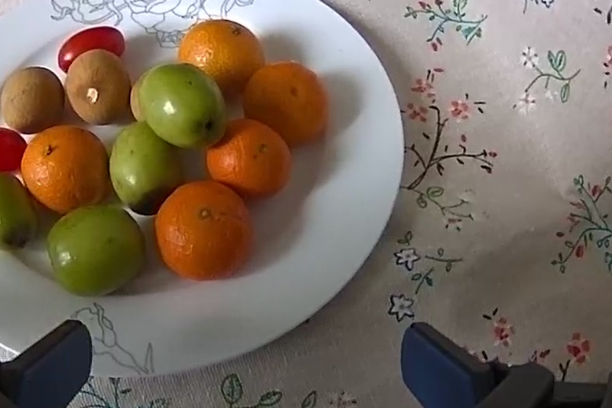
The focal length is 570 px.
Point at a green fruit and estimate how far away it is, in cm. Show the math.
Location: (98, 249)
Endpoints: (49, 259), (144, 240)
Apparent span = sqrt((144 - 49)^2 + (259 - 240)^2) = 97 px
True span ≈ 3.2 cm
Depth = focal length * true span / apparent span = 570 * 3.2 / 97 = 18.8 cm
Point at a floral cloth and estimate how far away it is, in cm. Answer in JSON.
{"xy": [595, 204], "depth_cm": 19.9}
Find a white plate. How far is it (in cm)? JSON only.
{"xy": [314, 232], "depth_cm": 19.7}
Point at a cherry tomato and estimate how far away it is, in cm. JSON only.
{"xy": [110, 39], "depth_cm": 23.5}
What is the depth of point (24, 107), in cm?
21.2
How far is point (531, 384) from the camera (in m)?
0.08
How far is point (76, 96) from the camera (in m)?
0.22
